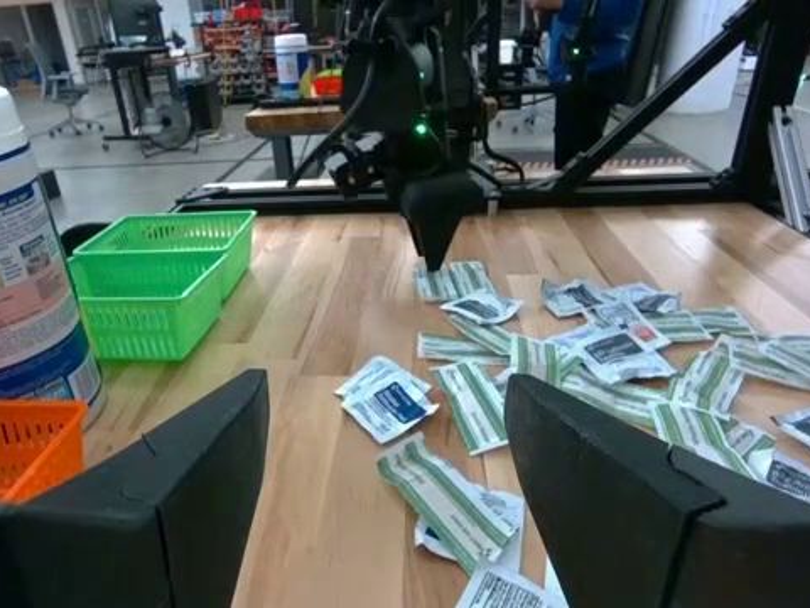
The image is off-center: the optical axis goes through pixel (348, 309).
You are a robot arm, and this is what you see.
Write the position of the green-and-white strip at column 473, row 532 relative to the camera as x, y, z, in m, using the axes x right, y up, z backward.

[0.063, -0.112, -0.274]

